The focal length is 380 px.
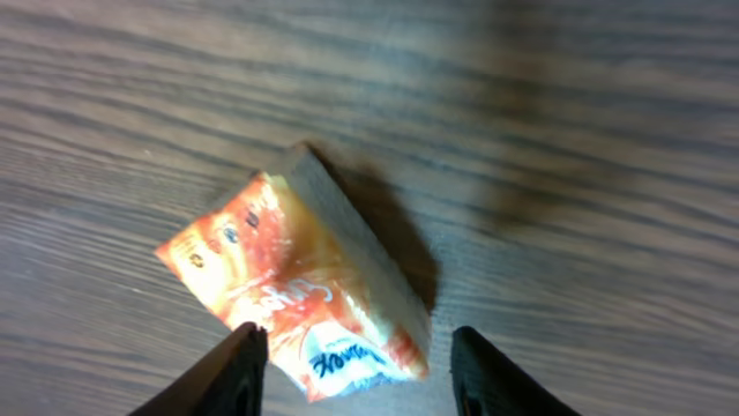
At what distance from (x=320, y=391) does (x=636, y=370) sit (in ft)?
0.336

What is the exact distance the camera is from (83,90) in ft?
0.393

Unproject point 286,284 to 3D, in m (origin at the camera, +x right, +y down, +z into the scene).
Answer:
(-0.022, 0.022, 0.103)

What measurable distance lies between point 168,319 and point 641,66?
191 millimetres

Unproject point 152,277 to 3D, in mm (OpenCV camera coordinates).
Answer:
(-89, 30, 156)

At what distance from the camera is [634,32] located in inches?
3.13

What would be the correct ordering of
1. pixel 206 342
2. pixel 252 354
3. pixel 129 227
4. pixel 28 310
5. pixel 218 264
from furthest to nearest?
pixel 28 310
pixel 206 342
pixel 129 227
pixel 218 264
pixel 252 354

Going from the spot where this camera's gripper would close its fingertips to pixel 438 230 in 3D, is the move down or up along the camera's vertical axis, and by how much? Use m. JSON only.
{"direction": "up", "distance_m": 0.027}

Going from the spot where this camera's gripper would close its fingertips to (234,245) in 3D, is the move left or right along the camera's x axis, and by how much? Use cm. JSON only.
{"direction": "left", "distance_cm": 3.6}

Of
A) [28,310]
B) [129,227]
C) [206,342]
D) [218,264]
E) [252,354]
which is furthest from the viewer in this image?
[28,310]

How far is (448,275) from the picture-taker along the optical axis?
0.120 metres

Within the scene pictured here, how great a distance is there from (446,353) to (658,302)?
0.068m

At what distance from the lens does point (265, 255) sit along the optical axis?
0.336 feet

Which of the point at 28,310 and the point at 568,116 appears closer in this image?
the point at 568,116

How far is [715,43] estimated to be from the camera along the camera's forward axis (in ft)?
0.254

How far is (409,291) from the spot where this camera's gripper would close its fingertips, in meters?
0.032

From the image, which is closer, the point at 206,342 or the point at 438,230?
the point at 438,230

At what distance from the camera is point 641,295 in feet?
0.354

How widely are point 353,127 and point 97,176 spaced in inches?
3.97

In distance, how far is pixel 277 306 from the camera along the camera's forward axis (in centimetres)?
10.6

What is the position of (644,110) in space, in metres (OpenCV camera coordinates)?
(0.064, -0.022, 0.086)

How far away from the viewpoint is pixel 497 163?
0.100 metres

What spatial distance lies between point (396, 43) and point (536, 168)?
4.8 cm

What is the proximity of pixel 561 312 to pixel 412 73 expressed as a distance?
8.6 cm

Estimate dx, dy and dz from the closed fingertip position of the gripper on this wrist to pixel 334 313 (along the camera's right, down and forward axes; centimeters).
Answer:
(-0.9, -0.5, 0.8)

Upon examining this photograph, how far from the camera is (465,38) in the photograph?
8.8cm

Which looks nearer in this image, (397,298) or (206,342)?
(397,298)
